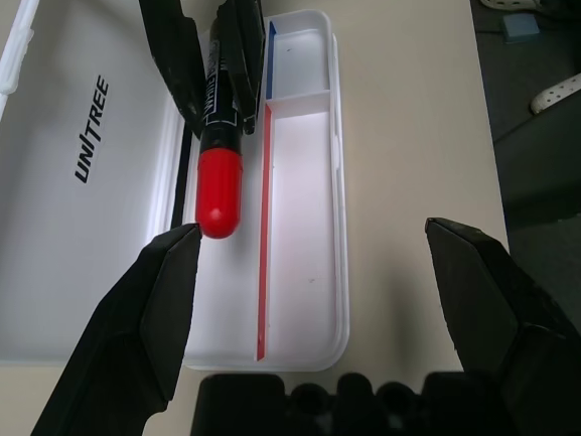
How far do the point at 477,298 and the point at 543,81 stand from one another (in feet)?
3.703

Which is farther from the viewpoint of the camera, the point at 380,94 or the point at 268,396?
the point at 380,94

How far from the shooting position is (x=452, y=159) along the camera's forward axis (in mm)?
194

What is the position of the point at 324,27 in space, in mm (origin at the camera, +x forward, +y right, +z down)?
(236, 20, -113)

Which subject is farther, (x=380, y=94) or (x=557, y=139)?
(x=557, y=139)

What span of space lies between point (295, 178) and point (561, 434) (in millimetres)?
155

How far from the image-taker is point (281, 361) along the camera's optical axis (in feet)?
0.570

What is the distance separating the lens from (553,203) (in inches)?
14.35

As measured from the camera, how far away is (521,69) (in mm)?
1011

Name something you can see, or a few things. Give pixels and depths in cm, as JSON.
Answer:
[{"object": "pencil case", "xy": [82, 179], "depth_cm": 16.5}]

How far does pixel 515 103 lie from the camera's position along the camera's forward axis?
0.985 m

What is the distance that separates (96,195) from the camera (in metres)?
0.171

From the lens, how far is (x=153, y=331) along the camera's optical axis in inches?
3.35

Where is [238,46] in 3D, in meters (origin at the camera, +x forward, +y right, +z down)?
(0.157, -0.021, -0.068)

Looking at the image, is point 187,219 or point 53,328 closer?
point 53,328

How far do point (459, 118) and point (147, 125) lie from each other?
6.34 inches

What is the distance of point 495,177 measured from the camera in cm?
18.6

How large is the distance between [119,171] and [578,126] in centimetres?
35.2
